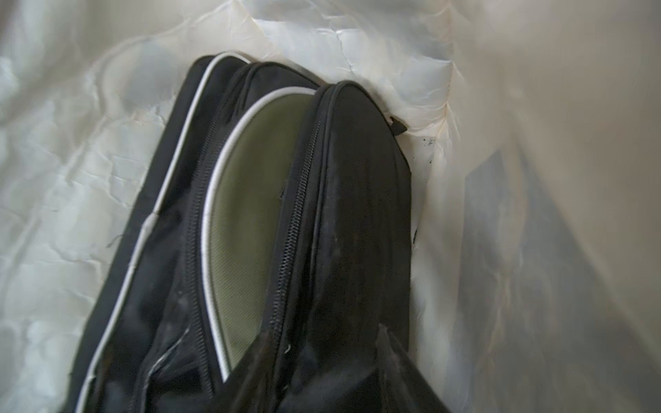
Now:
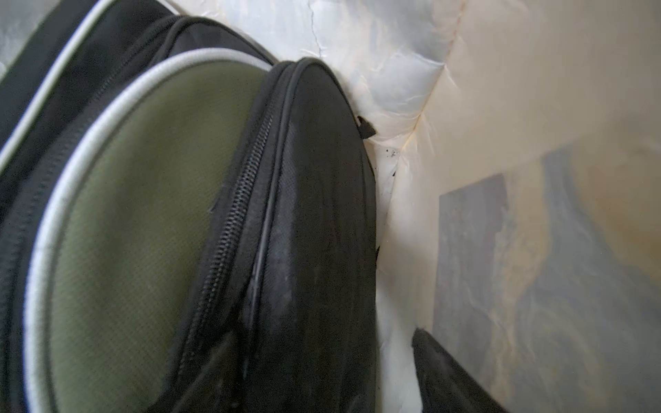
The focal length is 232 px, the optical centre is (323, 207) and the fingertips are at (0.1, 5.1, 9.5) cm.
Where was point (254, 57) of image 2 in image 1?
[303, 87]
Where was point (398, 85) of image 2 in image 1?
[417, 83]
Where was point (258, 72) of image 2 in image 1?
[306, 97]
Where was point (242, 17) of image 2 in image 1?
[291, 52]
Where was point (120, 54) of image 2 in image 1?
[219, 100]
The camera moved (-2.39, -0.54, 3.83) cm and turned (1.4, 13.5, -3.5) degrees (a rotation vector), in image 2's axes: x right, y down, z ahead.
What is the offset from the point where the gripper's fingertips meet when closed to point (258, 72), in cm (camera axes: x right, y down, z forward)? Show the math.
Same point in image 1: (306, 97)
Lens distortion: small
With the camera's turn undone = (306, 97) rotated by (-1.4, -13.5, 3.5) degrees = (257, 97)
Parallax in y = 97 - 72 = 25 px
Pixels from centre = 97 - 207 = -110 px
Depth = (focal length * move down - pixels from centre * move ahead) / parallax = (232 * (-0.54) - (-110) * 3.83) / 25 = (-125.28 - (-421.3)) / 25 = 296.02 / 25 = 11.8 cm
Right of the camera: about -3.3 cm
Down from the camera: about -6.4 cm
Offset = (right, down, depth) - fingertips = (-3.3, -6.4, 11.8) - (0.1, 5.1, 9.5) = (-3.4, -11.5, 2.3) cm
If I closed now, would that point be between the fingertips? no
